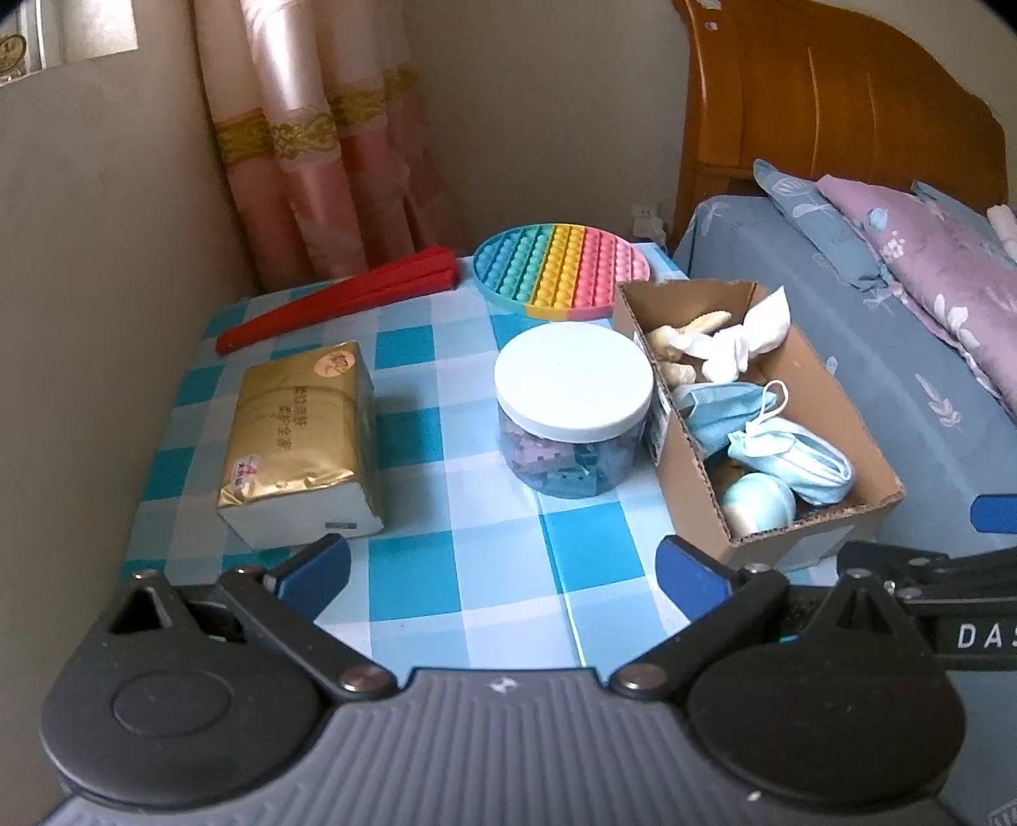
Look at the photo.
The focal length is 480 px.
Sweeping the gripper from the image's right edge toward its left edge, which object does it meet first, the gold tissue pack or the jar?
the jar
In the camera view, does sliding the jar away from the gold tissue pack mean moving it right or left?
right
